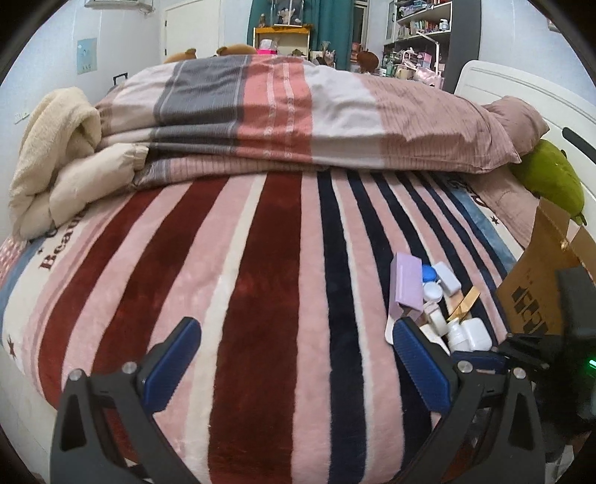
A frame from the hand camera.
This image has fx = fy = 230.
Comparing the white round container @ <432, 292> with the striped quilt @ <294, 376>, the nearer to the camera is the striped quilt.
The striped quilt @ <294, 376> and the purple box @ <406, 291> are 15 cm apart.
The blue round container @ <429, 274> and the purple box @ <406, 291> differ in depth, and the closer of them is the purple box.
